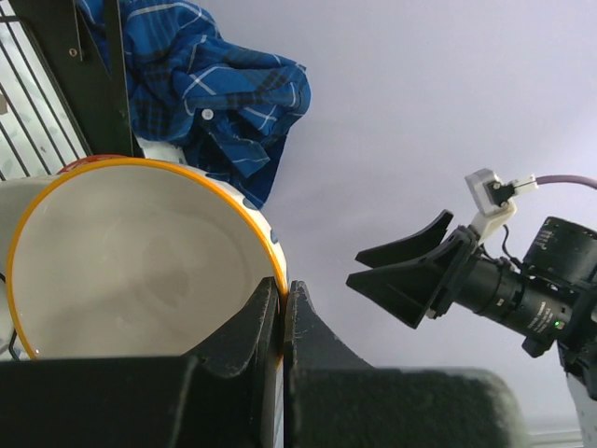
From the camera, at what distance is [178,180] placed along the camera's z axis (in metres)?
0.134

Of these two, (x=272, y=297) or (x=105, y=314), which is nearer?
(x=272, y=297)

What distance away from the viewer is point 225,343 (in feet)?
0.270

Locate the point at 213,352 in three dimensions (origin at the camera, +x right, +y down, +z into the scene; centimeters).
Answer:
(-1.9, 2.6, 7.7)

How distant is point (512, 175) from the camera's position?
54.8 centimetres

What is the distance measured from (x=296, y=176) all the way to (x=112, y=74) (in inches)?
13.35

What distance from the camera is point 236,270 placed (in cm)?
16.3

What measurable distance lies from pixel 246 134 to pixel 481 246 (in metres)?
0.309

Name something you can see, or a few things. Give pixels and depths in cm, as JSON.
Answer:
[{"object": "yellow-rimmed bowl", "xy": [140, 261], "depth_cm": 16.4}]

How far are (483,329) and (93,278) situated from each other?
653 millimetres

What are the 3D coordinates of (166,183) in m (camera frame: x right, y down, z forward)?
(-0.052, -0.016, 0.137)

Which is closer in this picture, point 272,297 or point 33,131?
point 272,297

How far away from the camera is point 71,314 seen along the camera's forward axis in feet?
0.502

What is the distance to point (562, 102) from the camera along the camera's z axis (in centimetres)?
50.2

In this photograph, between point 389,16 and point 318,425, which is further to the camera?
point 389,16

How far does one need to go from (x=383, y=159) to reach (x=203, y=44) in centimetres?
30.4

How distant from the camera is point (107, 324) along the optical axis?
6.34 inches

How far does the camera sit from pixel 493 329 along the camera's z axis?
2.094 ft
